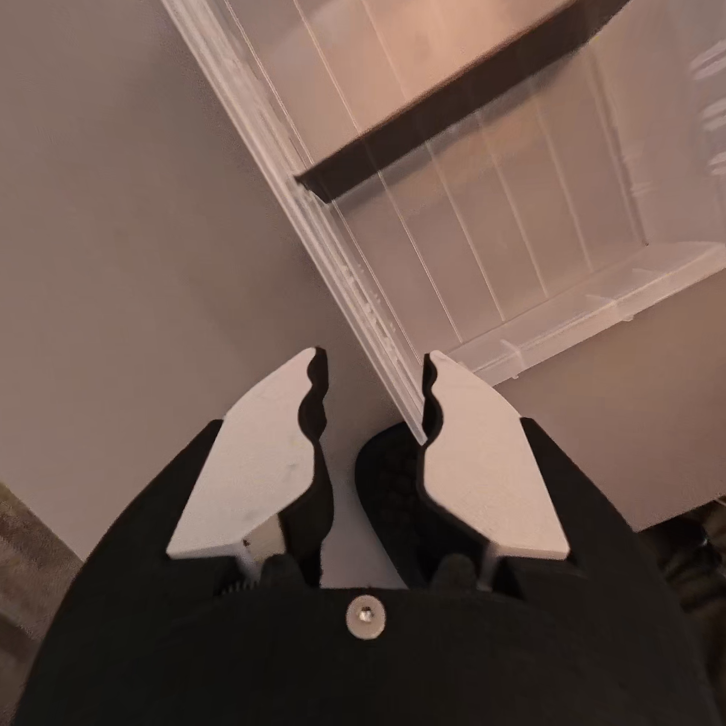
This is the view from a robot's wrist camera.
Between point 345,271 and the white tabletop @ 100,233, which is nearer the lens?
Point 345,271 is nearer the lens.

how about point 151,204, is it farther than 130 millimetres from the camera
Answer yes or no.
yes

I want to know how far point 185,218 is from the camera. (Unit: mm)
Maybe 238 millimetres.

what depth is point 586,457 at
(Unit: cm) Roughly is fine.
28 centimetres or so.

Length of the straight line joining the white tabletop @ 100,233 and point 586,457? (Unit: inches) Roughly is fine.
Looks like 16 inches.

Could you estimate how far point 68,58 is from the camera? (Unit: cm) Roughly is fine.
It's about 22 centimetres away.

